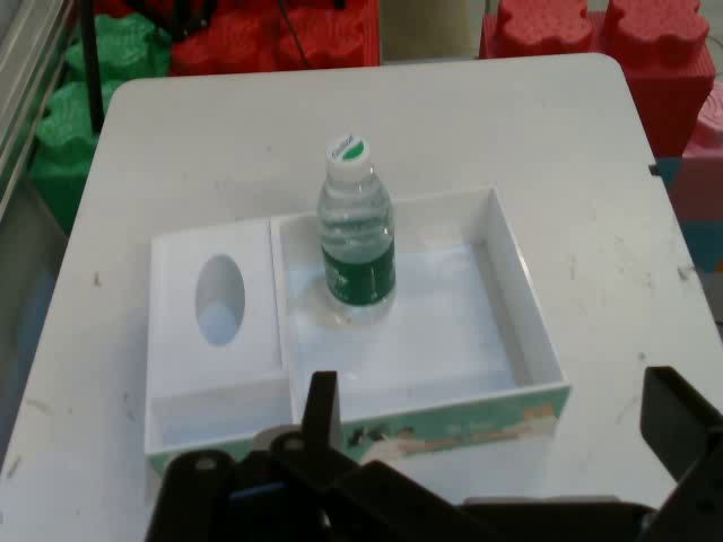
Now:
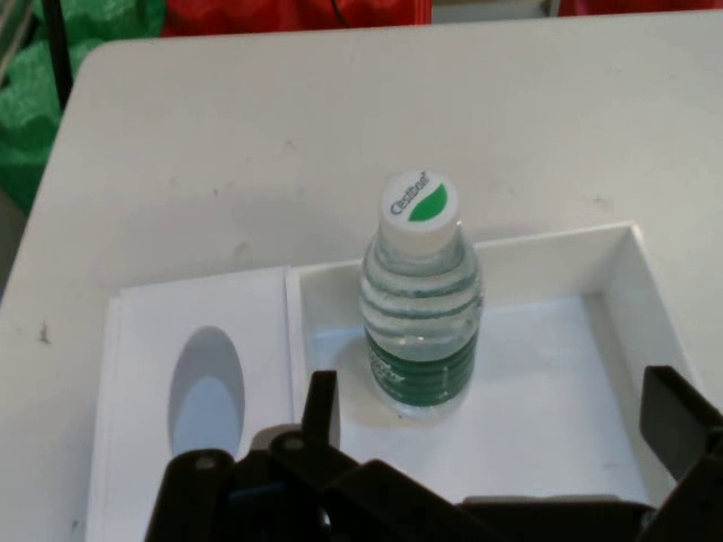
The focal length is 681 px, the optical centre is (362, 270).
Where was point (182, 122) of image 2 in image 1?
[190, 136]
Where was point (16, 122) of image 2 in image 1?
[57, 142]
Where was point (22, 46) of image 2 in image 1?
[57, 86]
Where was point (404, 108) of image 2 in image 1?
[354, 124]
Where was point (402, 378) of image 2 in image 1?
[346, 281]
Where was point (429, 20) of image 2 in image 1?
[377, 64]
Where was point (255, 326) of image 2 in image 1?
[251, 252]
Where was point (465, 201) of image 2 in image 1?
[397, 185]
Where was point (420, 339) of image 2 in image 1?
[355, 243]
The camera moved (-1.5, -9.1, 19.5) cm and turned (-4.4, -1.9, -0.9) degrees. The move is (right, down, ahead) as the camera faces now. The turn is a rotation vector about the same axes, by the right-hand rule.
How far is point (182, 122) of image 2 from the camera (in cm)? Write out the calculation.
Match in image 1: (190, 136)
Lens distortion: small
Corrected for the turn = (190, 136) rotated by (4.4, 1.9, 0.9) degrees = (213, 79)
Parallax in y = 79 - 122 = -43 px
Pixels from centre = 79 - 270 = -191 px
Depth = (focal length × move down - pixels from centre × move ahead) / parallax = (681 × (-9.1) - (-191) × 19.5) / (-43) = (-6197.1 - (-3724.5)) / (-43) = -2472.6 / (-43) = 57.5 cm
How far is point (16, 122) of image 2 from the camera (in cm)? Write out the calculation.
Match in image 1: (57, 142)
Lens distortion: small
Corrected for the turn = (57, 142) rotated by (4.4, 1.9, 0.9) degrees = (81, 85)
Parallax in x = 81 - 16 = 65 px
Pixels from centre = 81 - 362 = -281 px
Depth = (focal length × move right - pixels from centre × move ahead) / parallax = (681 × (-1.5) - (-281) × 19.5) / 65 = (-1021.5 - (-5479.5)) / 65 = 4458 / 65 = 68.6 cm
